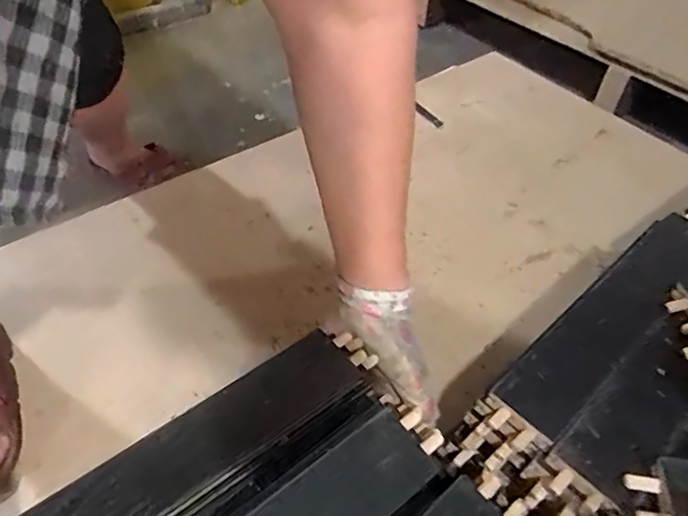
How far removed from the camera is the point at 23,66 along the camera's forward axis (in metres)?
0.333

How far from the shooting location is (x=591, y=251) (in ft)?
2.190

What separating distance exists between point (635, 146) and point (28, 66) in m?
0.775

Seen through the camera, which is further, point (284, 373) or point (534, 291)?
point (534, 291)

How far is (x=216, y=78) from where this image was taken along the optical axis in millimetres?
1167

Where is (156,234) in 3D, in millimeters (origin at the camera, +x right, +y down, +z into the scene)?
(-238, -29, 679)

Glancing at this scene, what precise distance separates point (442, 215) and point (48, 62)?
1.620 feet

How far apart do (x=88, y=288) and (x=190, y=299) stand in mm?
125

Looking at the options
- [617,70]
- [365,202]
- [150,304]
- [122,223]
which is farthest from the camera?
[617,70]

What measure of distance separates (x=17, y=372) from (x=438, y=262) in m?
0.476

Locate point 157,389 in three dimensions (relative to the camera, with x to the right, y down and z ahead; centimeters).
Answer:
(-18.7, 13.1, 53.5)

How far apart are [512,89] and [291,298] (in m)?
0.558

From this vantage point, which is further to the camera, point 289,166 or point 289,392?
point 289,166

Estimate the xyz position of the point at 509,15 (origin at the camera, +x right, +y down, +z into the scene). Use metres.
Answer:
(0.356, -0.525, 1.196)

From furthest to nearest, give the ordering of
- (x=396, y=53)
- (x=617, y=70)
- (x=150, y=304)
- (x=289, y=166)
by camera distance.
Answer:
1. (x=617, y=70)
2. (x=289, y=166)
3. (x=150, y=304)
4. (x=396, y=53)

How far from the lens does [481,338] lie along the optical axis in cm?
59.5

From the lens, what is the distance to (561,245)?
2.239ft

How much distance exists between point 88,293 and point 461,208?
0.479 metres

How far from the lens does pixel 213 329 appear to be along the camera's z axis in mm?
592

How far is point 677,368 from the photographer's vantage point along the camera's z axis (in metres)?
0.396

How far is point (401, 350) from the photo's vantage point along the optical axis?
410mm

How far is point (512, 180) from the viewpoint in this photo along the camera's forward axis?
2.574ft
